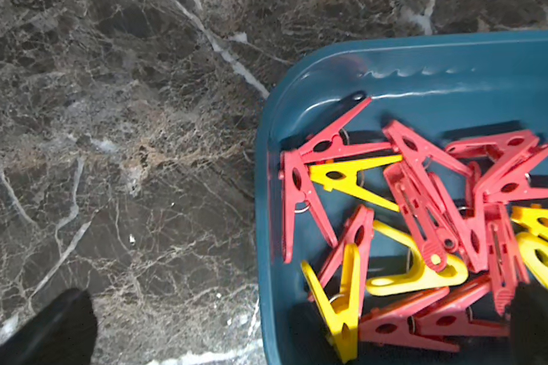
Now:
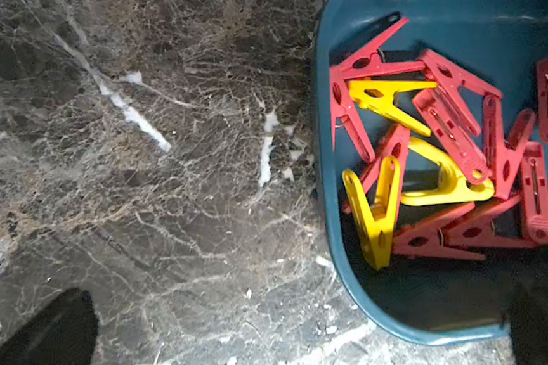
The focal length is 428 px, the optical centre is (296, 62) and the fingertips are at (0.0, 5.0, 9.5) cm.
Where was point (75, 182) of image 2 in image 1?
[193, 124]
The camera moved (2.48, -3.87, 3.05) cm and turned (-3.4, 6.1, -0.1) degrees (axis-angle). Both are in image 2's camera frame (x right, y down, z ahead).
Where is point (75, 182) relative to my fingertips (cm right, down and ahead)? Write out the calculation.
Same point in image 1: (193, 124)
Lens distortion: small
With the camera's turn undone = (193, 124) rotated by (3.4, -6.1, 0.1) degrees = (144, 100)
Disparity in y = 100 - 182 = -82 px
Pixels from centre = 100 - 62 = 38 px
Depth = (focal length * move down - pixels from centre * move ahead) / disparity = (428 * (-3.87) - 38 * 3.05) / (-82) = (-1656.36 - 115.9) / (-82) = -1772.26 / (-82) = 21.6 cm
Right of the camera: about -11.1 cm
Down from the camera: about 5.7 cm
Offset = (right, down, depth) - fingertips = (-11.1, 5.7, 21.6) - (0.0, 5.0, 9.5) = (-11.1, 0.7, 12.1) cm
Would the fingertips close on that exact spot? no
